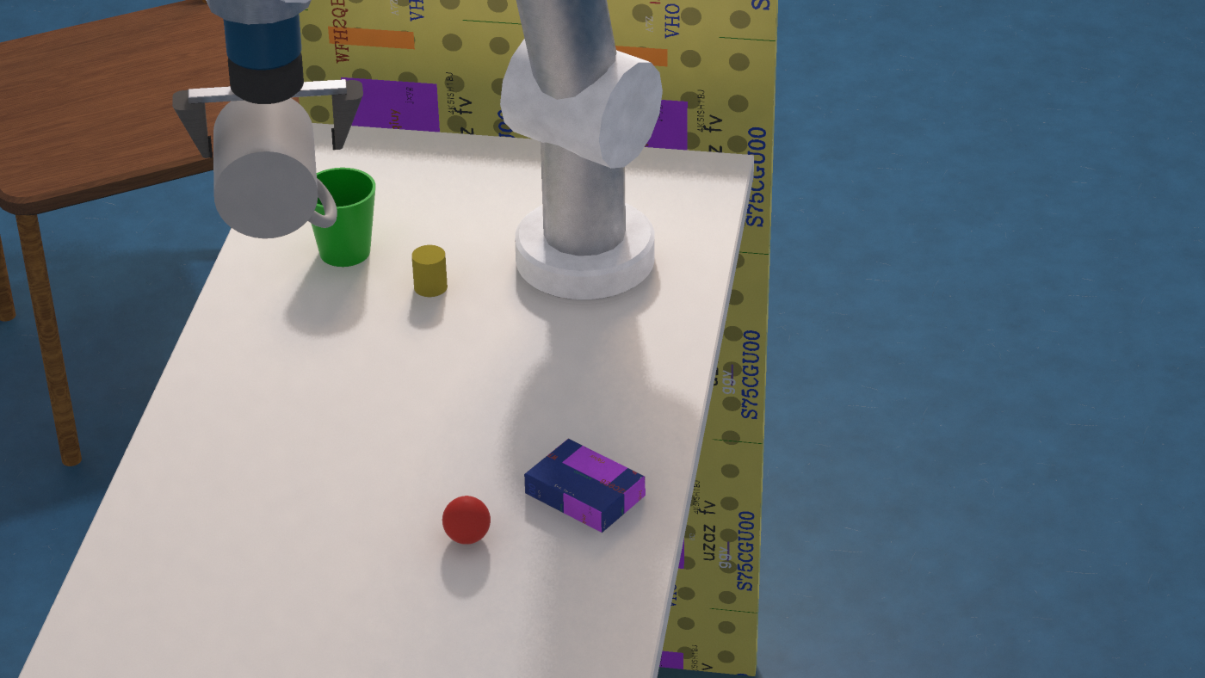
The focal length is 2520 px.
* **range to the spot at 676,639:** 10.5 ft
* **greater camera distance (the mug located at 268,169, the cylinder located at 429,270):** The cylinder
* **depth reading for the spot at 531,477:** 7.2 ft
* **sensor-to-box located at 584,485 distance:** 7.1 ft
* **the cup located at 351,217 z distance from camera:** 8.0 ft
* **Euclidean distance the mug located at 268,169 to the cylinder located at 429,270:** 1.6 ft
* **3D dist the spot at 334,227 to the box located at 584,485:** 1.4 ft
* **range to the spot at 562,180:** 7.8 ft
